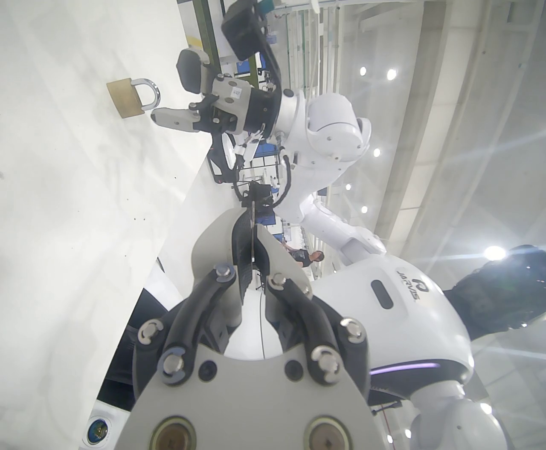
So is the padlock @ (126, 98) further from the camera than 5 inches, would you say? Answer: Yes
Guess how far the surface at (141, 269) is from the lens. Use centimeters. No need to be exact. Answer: The surface at (141, 269) sits about 29 centimeters away.
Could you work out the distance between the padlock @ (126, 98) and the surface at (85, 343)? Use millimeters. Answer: Roughly 293 millimeters in a straight line.
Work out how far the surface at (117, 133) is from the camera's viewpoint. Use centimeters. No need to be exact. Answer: Around 27 centimeters.
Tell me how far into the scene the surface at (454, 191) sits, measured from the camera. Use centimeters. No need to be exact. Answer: It's 378 centimeters away.
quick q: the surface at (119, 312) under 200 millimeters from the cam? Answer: No
